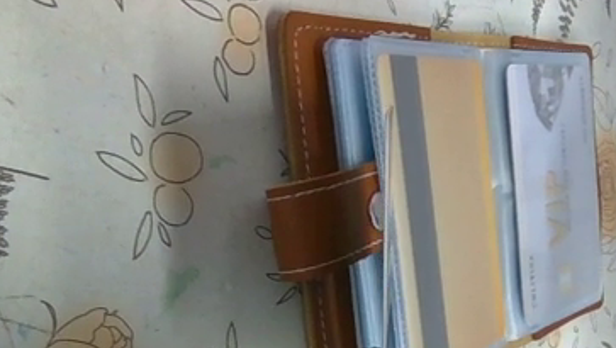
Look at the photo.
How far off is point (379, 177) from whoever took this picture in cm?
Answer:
18.0
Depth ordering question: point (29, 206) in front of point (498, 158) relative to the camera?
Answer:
yes
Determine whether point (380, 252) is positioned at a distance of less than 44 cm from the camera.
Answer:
yes
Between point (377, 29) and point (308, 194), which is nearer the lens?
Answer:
point (308, 194)
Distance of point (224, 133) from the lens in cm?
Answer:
16.9
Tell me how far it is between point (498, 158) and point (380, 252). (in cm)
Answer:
6.2
